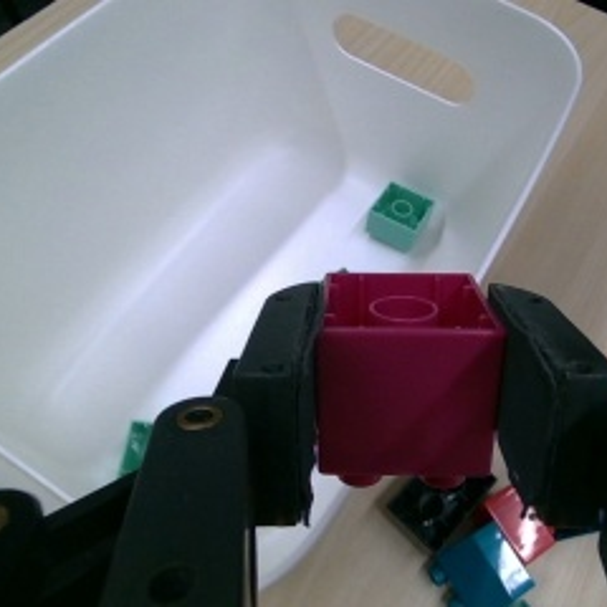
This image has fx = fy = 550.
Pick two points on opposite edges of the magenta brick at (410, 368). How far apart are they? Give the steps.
True size: about 3.5 cm
Endpoints: (408, 473), (412, 273)
Apparent size = sqrt((412 - 408)^2 + (473 - 273)^2) = 200 px
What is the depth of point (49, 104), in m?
0.219
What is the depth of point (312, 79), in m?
0.330
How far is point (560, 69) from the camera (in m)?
0.232
